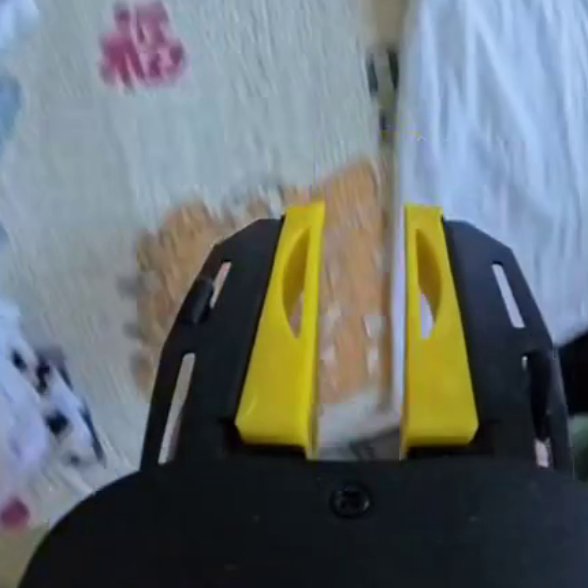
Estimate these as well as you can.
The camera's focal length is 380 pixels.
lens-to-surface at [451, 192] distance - 240mm
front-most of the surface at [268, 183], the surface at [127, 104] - the surface at [127, 104]
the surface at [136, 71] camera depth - 174mm
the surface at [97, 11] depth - 156mm
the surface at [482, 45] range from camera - 207mm
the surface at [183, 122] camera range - 190mm
